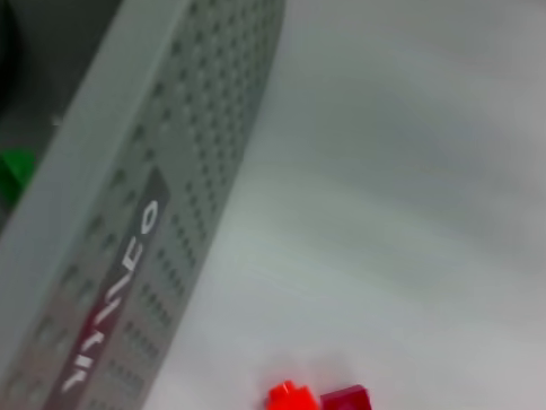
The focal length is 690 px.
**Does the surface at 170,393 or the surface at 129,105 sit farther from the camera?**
The surface at 170,393

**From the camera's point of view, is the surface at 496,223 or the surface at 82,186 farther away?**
The surface at 496,223

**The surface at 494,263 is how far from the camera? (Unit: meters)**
0.258 metres

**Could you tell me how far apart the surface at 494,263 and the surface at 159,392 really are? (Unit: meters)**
0.130 metres

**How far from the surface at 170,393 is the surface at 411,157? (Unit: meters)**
0.127 metres

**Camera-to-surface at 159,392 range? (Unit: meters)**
0.240 metres

